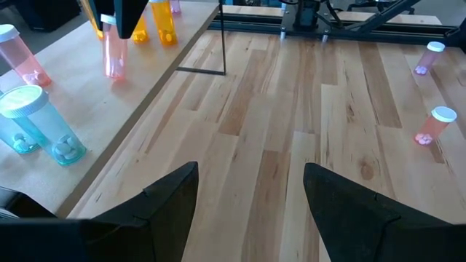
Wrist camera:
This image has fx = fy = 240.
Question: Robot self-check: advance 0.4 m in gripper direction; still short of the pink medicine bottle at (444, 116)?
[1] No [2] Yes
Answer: [1] No

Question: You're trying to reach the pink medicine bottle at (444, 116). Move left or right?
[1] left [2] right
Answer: [2] right

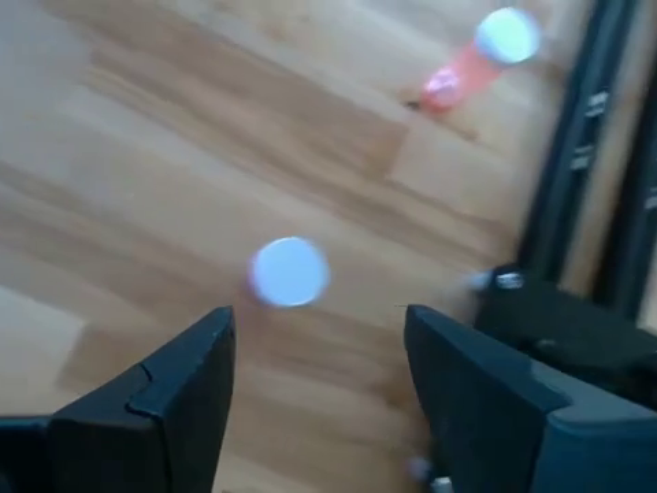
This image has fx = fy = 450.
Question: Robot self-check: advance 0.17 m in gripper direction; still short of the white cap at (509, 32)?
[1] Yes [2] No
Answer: [2] No

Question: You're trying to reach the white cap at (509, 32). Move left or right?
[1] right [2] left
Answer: [1] right

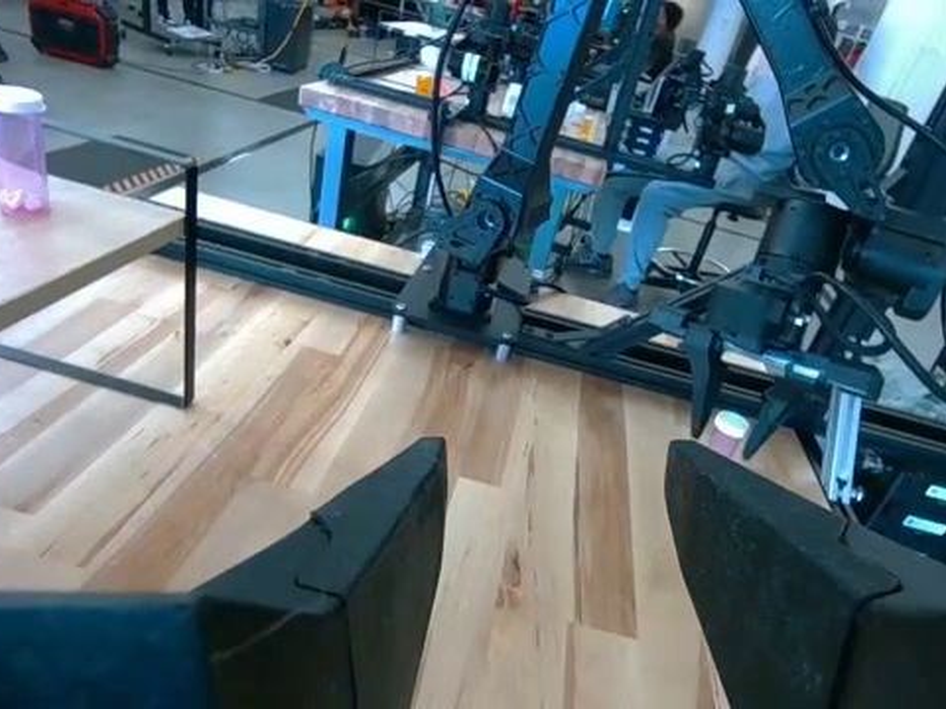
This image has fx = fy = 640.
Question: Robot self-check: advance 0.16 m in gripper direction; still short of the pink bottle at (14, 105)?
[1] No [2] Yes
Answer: [2] Yes

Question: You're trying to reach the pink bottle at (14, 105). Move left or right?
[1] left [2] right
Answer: [1] left

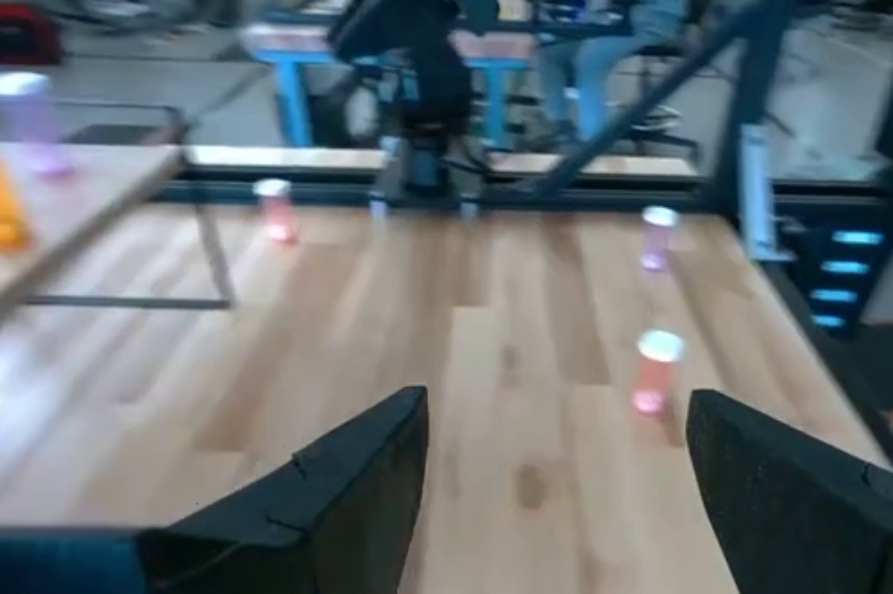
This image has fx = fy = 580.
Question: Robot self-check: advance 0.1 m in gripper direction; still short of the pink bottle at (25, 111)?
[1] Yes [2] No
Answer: [1] Yes

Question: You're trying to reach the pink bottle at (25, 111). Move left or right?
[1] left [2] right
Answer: [1] left

